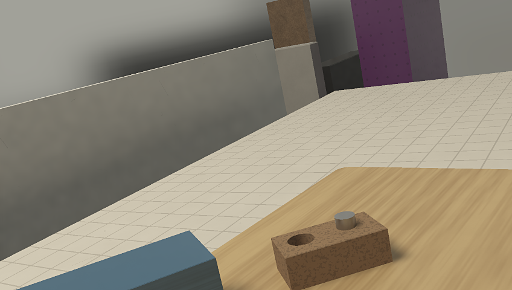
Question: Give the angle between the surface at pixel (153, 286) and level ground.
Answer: 90 degrees

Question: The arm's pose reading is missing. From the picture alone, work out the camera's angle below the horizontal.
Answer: 13 degrees

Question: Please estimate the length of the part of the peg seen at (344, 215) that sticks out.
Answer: 0.9 cm

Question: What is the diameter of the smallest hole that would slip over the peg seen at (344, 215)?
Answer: 1.5 cm

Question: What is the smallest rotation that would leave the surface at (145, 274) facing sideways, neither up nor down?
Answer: 90 degrees

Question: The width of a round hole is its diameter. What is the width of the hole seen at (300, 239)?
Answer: 2.0 cm

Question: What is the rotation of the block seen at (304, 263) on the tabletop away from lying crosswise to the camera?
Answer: 13 degrees

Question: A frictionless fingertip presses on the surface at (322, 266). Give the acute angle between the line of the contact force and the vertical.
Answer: 90 degrees

